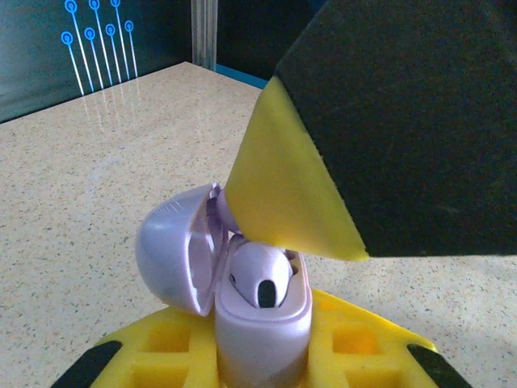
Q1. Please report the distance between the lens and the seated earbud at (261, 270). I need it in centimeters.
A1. Roughly 6.1 centimeters from the viewpoint.

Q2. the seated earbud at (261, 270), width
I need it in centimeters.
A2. 1.2 centimeters or so.

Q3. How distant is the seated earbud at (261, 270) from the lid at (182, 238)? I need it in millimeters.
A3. Close to 16 millimeters.

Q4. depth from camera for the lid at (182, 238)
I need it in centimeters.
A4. Maybe 5.8 centimeters.

